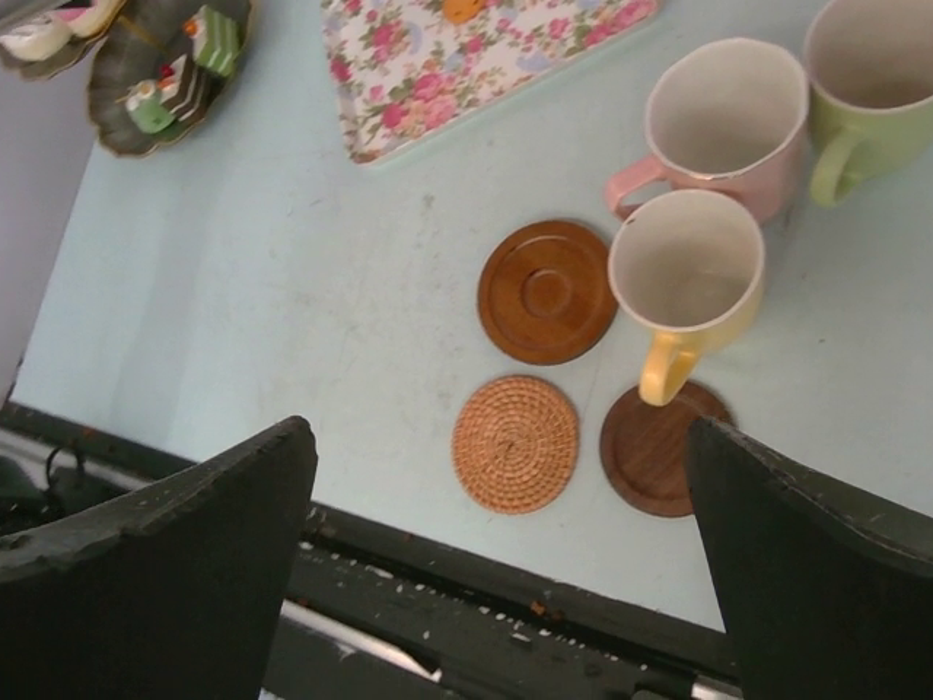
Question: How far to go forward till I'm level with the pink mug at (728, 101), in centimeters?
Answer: 26.3

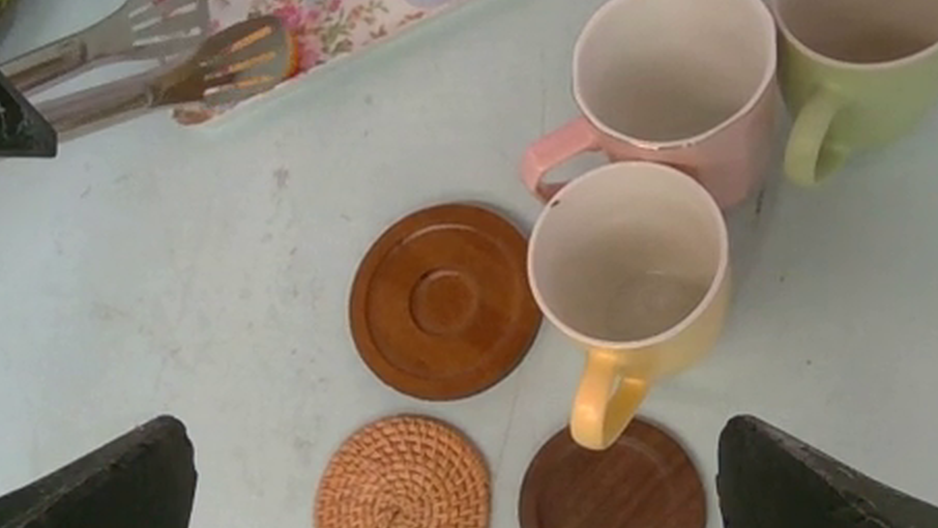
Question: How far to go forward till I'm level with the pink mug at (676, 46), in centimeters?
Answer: 26.9

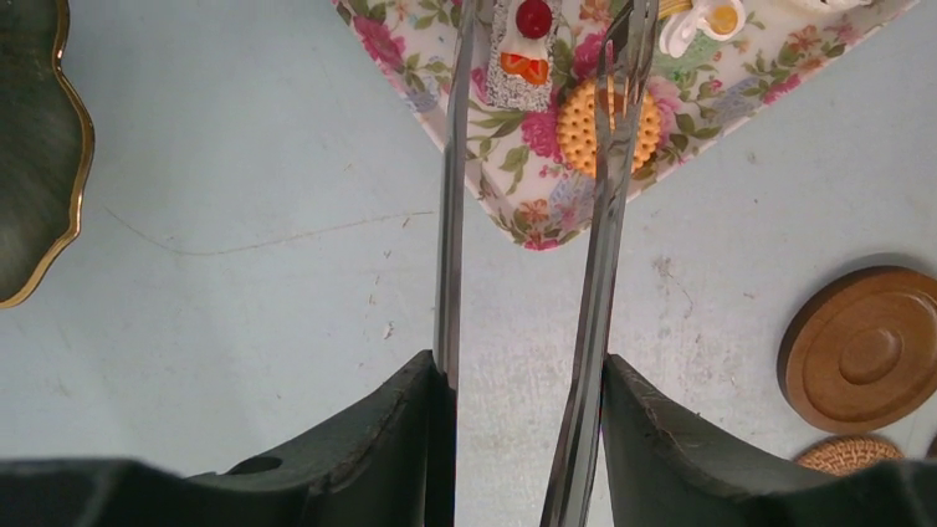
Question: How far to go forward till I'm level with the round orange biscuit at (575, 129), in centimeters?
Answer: 13.6

